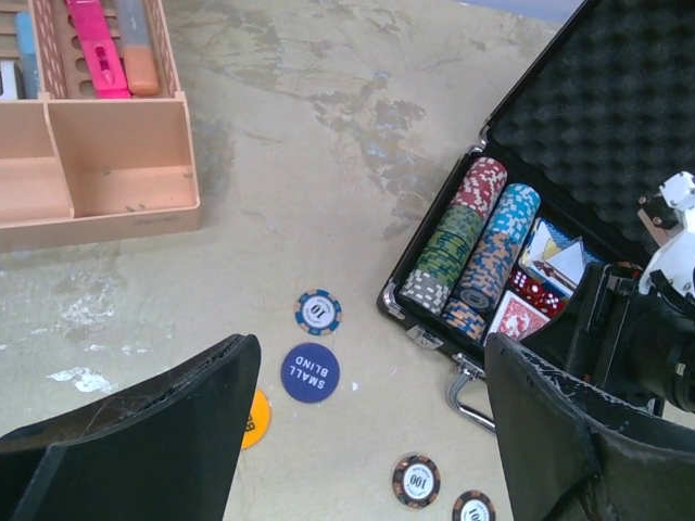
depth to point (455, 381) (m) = 0.408
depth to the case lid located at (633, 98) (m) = 0.387
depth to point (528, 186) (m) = 0.458
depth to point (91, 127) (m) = 0.341
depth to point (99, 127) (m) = 0.342
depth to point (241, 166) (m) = 0.433
